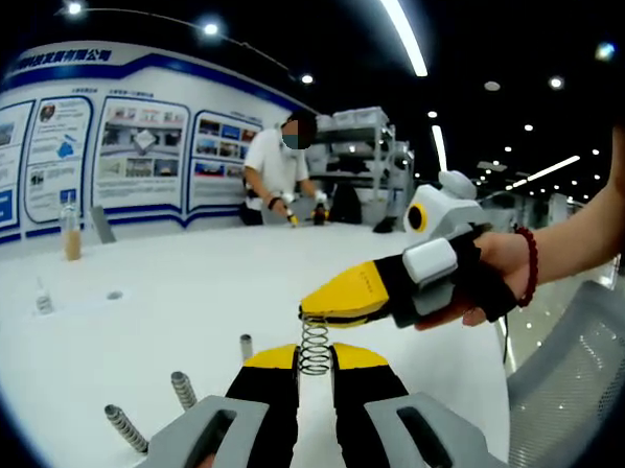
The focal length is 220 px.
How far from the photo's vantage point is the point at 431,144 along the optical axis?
4.70m

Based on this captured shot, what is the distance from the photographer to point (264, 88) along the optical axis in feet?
8.19

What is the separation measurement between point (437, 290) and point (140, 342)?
33.8 cm

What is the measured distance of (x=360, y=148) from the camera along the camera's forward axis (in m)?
3.65

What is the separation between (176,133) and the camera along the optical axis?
172.0cm

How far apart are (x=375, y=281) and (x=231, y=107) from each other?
2740 mm

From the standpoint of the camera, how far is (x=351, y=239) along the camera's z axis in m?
1.09

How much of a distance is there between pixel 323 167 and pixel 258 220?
54.45 inches

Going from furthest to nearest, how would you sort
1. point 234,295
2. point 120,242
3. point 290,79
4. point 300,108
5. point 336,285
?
point 300,108
point 290,79
point 120,242
point 234,295
point 336,285

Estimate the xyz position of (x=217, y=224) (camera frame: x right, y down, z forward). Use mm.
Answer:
(-1075, -118, 2366)

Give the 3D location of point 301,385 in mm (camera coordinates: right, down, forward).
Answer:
(-11, 158, 192)

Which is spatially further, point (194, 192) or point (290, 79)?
point (290, 79)

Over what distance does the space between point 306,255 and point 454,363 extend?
1.896ft

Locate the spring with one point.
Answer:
(314, 337)

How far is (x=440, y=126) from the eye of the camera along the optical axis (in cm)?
385.5

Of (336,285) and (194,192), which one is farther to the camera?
(194,192)

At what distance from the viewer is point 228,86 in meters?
2.06

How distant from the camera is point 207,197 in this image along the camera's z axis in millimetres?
2194
